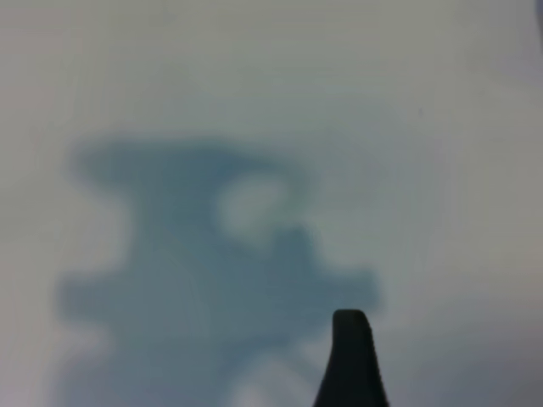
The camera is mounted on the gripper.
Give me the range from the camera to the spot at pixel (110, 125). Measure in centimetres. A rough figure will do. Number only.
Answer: 29
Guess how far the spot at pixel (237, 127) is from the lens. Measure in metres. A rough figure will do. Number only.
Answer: 0.29
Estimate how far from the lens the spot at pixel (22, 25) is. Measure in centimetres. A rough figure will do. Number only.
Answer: 31
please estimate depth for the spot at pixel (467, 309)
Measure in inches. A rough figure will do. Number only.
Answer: 10
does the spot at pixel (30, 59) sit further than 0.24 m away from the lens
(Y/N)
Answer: Y.
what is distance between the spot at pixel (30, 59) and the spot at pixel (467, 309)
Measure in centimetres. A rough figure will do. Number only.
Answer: 33
